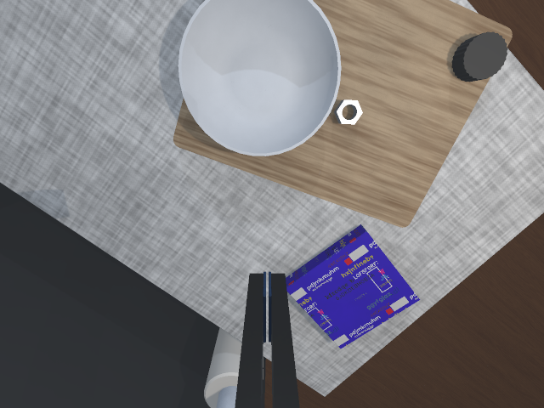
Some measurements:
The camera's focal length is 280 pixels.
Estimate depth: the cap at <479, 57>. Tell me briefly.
Somewhere near 29.1 cm.
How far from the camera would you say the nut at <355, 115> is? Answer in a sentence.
The nut at <355, 115> sits about 31.6 cm away.
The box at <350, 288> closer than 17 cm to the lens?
no
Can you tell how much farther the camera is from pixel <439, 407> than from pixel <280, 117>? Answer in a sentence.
Pixel <439, 407> is farther by 132.5 cm.
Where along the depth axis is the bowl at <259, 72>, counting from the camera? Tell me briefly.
Approximately 31.0 cm.
